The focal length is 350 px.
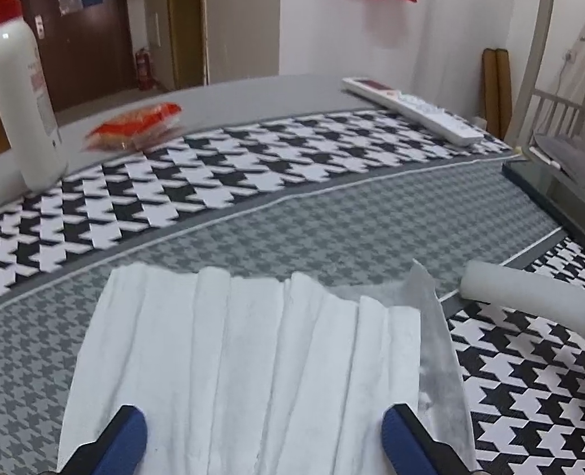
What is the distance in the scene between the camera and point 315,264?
17.3 centimetres

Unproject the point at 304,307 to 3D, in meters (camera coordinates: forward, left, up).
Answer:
(0.144, -0.005, -0.029)

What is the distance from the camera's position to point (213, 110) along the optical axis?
34.4 cm

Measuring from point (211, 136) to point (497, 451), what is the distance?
0.295 meters

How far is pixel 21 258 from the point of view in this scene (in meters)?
0.169

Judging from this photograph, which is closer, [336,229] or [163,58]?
[336,229]

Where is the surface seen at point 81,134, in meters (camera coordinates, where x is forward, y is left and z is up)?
(0.314, 0.219, 0.123)

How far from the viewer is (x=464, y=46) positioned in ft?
5.144

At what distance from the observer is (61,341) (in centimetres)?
12.8

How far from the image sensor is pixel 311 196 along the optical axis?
221 mm

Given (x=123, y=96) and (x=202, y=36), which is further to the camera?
(x=123, y=96)

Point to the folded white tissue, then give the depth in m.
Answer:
(243,401), 0.112 m

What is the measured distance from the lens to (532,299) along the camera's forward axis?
13.3 centimetres

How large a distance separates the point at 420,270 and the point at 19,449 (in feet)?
0.662

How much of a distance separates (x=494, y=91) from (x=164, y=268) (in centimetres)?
230.3

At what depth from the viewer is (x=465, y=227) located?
8.38 inches

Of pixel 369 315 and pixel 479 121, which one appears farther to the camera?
pixel 479 121

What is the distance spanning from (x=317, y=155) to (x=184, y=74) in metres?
2.593
